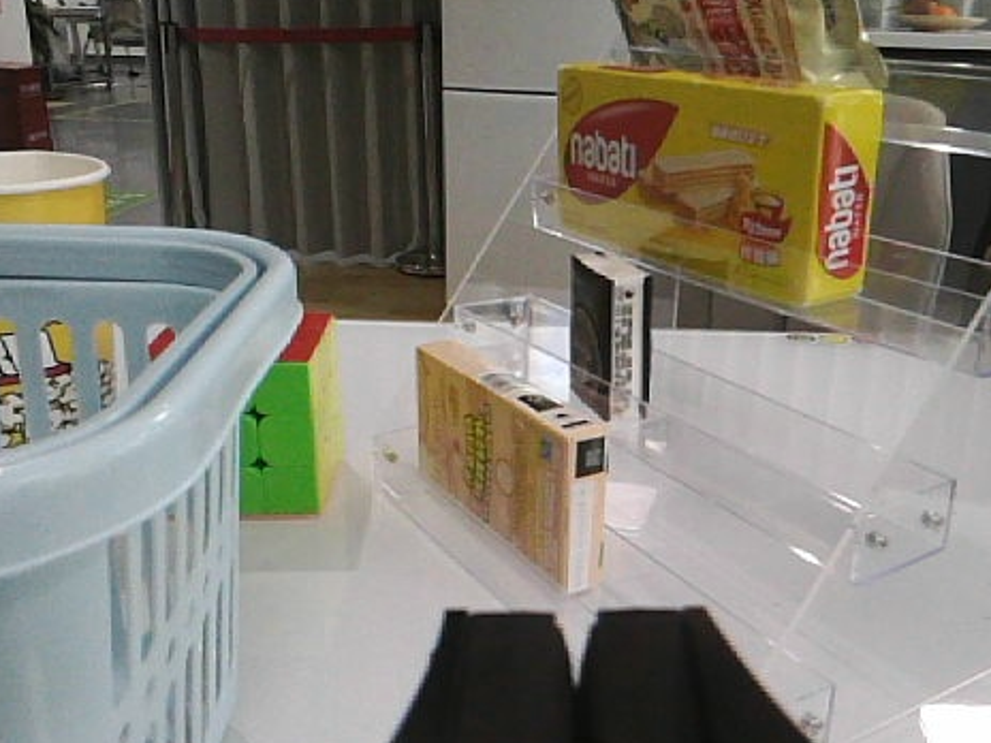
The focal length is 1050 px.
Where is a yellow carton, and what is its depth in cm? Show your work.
Pixel: (727, 178)
Edges: (704, 277), (723, 77)
Span in the image = √((723 - 704)² + (277 - 77)²) = 201 px
Actual span ≈ 9.3 cm
Distance = focal length · actual span / span in the image = 1050 · 9.3 / 201 = 48.6 cm
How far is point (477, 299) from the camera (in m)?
0.620
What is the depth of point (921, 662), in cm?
47.2
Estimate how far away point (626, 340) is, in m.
0.508
